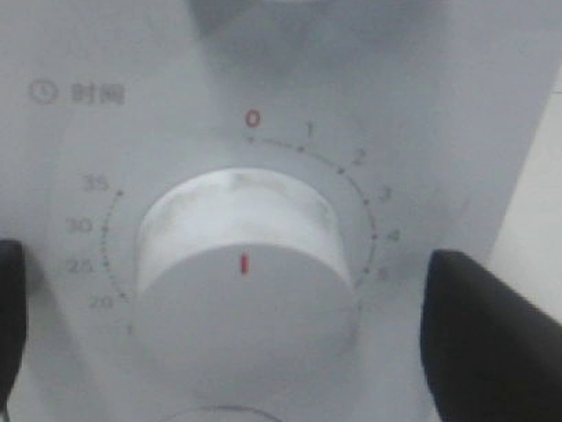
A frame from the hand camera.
Prompt: Calculate the tool-frame translation, excluding approach, that aligns the gripper with the timer dial seen at (245,264). Report lengths in centimetres. Round it. Positive means right and up.
Response: +0, +2

